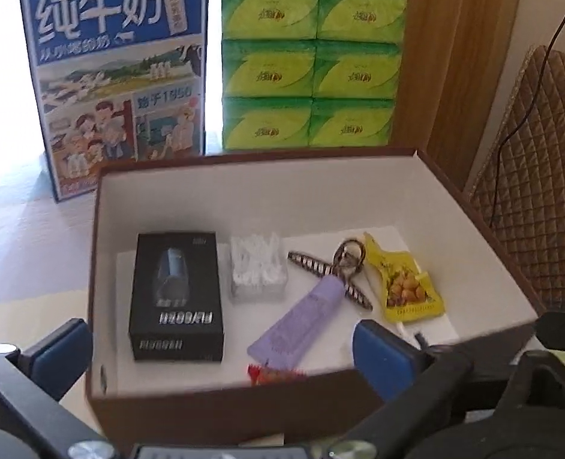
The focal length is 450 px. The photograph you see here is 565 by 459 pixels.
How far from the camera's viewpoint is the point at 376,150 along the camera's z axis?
479 millimetres

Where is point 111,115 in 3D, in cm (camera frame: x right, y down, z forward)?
(-20.7, -14.0, 50.6)

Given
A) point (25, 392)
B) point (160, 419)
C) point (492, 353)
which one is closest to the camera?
point (25, 392)

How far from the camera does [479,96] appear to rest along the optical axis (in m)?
0.960

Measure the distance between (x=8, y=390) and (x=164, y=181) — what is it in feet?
1.224

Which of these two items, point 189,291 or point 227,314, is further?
point 227,314

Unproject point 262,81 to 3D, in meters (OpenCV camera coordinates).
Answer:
(-0.025, -0.207, 0.602)

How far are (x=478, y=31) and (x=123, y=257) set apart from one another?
84.2cm

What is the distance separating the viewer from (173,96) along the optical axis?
548 mm

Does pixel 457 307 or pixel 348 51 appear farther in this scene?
pixel 348 51

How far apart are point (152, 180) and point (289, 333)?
198 mm

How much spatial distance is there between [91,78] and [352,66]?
0.361 metres

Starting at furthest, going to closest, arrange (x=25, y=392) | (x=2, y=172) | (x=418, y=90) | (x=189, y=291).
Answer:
(x=418, y=90) → (x=2, y=172) → (x=189, y=291) → (x=25, y=392)

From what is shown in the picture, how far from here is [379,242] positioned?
53.7 cm

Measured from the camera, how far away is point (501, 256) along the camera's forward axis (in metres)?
0.373

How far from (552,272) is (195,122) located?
0.782 metres

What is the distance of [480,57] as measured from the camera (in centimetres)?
87.9

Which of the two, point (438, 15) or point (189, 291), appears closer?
point (189, 291)

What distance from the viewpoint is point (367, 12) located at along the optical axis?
56.8 cm

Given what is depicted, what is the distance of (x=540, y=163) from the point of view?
0.842m

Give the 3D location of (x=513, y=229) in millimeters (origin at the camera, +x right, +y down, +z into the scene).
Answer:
(532, 3, 928)

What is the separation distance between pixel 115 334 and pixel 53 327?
75 mm

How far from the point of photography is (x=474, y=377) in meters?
0.092
